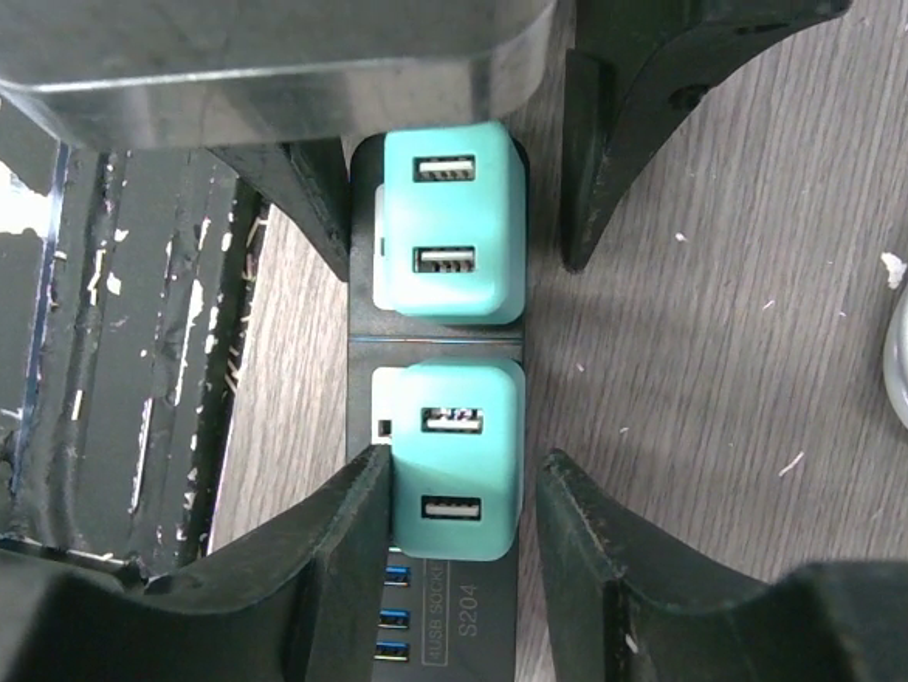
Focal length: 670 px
[request] If a scanner read this picture from top to bottom, which of the teal plug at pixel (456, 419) or the black power strip would get scanned last?
A: the black power strip
B: the teal plug
[reply] A
[request] In a NumPy image array indexed as img[row, col] with row 0 at the top, is the row index of the teal plug larger than that of the black power strip?
A: no
B: yes
[reply] A
